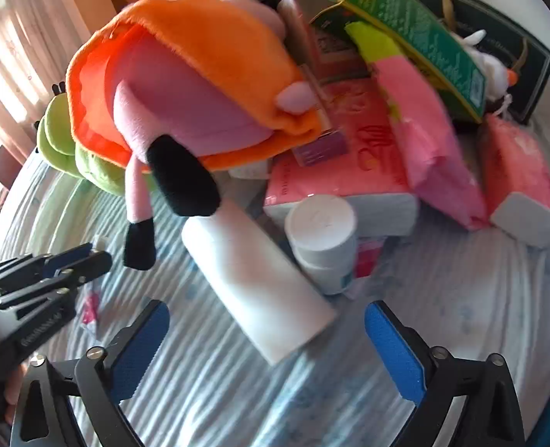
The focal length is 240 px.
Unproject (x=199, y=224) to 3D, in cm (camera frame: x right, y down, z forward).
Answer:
(-4.4, 0.0, 13.7)

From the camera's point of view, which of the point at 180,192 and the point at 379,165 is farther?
the point at 379,165

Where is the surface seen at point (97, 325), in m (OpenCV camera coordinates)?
(-0.155, 0.088, 0.151)

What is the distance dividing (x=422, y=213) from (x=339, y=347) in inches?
4.69

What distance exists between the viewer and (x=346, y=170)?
121mm

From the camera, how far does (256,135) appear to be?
105 mm

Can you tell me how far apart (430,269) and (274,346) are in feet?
0.398

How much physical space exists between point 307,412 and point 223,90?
0.568 ft

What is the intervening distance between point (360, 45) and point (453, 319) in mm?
182

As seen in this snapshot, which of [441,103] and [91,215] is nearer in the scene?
[441,103]

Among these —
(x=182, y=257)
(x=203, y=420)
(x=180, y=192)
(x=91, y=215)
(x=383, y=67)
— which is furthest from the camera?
(x=91, y=215)

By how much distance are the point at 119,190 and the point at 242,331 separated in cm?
13.4

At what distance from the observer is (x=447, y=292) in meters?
0.133

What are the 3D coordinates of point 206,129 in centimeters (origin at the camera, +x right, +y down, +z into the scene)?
(-2.9, -4.0, 9.3)

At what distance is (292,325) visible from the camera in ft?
0.351

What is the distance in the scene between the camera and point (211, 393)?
0.405ft

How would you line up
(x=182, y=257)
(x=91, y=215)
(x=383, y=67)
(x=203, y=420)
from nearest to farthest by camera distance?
(x=383, y=67) → (x=203, y=420) → (x=182, y=257) → (x=91, y=215)

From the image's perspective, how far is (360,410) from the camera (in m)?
0.107

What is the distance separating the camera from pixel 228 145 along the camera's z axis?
0.106 metres

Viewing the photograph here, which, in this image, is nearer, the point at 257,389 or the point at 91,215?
the point at 257,389

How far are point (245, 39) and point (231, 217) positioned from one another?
0.095 metres

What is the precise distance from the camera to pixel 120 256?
18.1cm

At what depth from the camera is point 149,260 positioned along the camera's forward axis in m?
0.101
